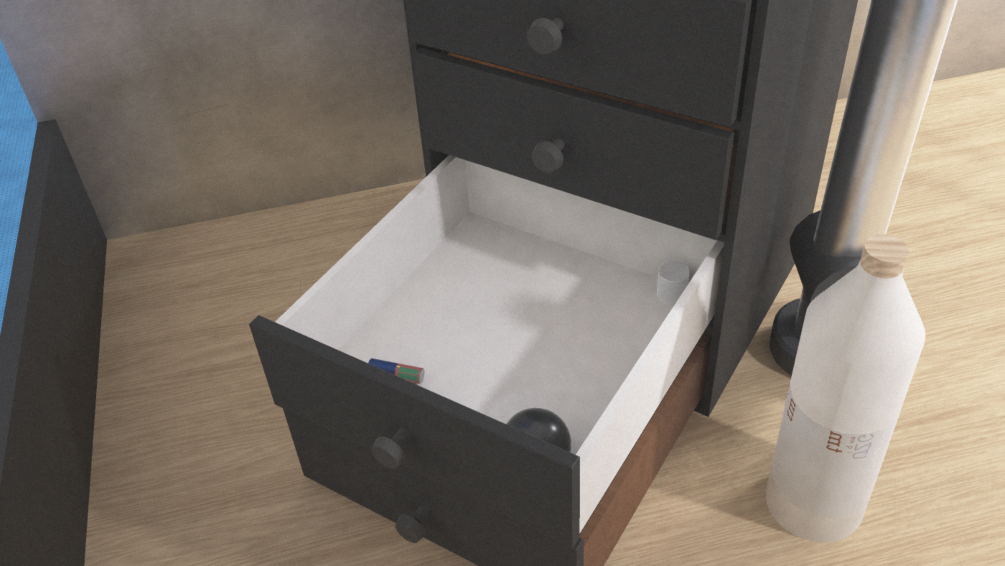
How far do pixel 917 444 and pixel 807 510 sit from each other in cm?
17.3

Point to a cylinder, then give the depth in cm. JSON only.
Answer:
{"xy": [672, 281], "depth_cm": 91.1}

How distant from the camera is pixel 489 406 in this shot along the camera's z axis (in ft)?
2.797

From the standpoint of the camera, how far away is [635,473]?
33.73 inches

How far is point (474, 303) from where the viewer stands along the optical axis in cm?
94.8

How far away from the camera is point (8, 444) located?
2.566ft

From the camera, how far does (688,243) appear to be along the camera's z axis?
0.913m

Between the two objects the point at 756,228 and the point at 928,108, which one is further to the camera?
the point at 928,108

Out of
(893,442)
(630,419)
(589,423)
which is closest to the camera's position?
(630,419)

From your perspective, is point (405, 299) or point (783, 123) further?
point (405, 299)

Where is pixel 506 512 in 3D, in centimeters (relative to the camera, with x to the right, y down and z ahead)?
(0.3, 17.9, 76.7)

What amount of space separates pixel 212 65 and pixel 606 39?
55.6 cm

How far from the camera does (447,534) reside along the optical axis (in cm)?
86.3

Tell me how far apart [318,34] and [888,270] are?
27.98 inches

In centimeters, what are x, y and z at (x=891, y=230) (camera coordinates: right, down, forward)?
(46.8, -6.3, 118.3)

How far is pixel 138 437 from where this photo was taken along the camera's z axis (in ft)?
3.307

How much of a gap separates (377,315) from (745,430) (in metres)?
0.380

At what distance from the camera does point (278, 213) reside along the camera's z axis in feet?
4.158
